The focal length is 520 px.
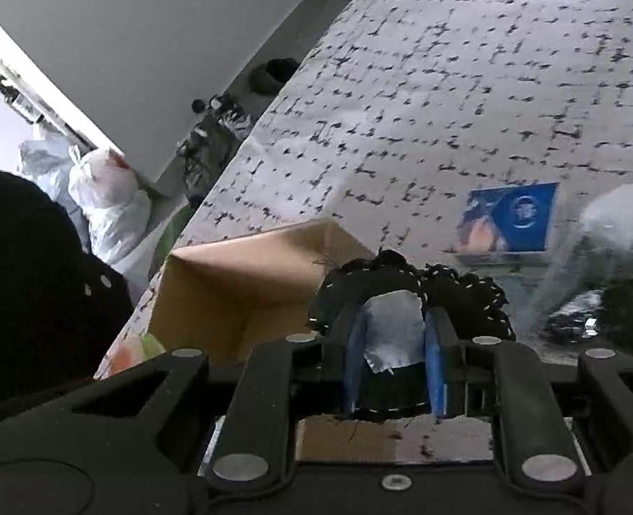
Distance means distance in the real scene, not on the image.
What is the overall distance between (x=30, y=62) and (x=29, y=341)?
708mm

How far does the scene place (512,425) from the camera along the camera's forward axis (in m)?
0.067

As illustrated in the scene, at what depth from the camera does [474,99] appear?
423 millimetres

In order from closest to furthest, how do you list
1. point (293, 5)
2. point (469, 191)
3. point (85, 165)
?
point (469, 191) < point (85, 165) < point (293, 5)

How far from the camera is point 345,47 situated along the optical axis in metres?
0.568

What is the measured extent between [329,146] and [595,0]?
29.7 centimetres

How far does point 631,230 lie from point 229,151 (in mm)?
1298

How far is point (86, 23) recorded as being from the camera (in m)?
1.202

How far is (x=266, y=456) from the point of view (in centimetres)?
6.4

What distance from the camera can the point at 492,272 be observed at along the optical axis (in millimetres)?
333

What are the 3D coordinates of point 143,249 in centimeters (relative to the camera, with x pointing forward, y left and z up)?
(145.5, 49.6, 1.4)

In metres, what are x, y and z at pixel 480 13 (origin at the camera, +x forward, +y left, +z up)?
(0.479, -0.165, 0.250)

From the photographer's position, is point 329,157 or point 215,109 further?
point 215,109

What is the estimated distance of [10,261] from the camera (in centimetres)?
91.3

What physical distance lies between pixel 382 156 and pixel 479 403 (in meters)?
0.375

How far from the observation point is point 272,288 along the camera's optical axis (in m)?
0.397

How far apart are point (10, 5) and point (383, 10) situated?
3.408 ft

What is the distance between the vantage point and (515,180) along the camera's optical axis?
1.178 feet

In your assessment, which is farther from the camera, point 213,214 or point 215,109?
point 215,109

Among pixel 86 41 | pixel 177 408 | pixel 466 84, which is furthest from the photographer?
pixel 86 41

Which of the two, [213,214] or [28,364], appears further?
[28,364]

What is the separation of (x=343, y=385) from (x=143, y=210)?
58.44 inches

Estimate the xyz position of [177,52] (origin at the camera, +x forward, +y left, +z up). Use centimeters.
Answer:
(141.6, 42.0, 57.9)
